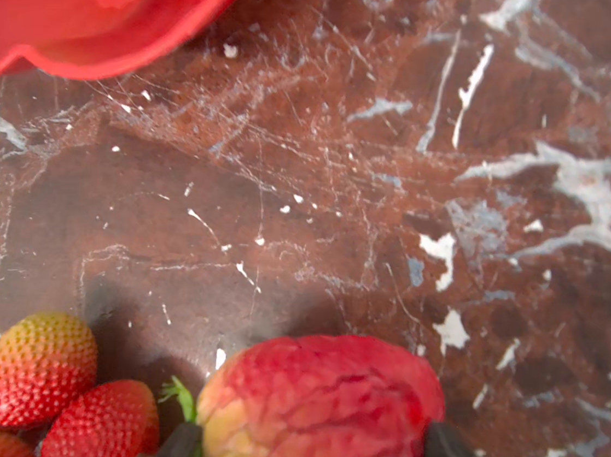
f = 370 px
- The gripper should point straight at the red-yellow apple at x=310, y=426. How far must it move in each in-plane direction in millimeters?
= 1 to the right, then 13 up
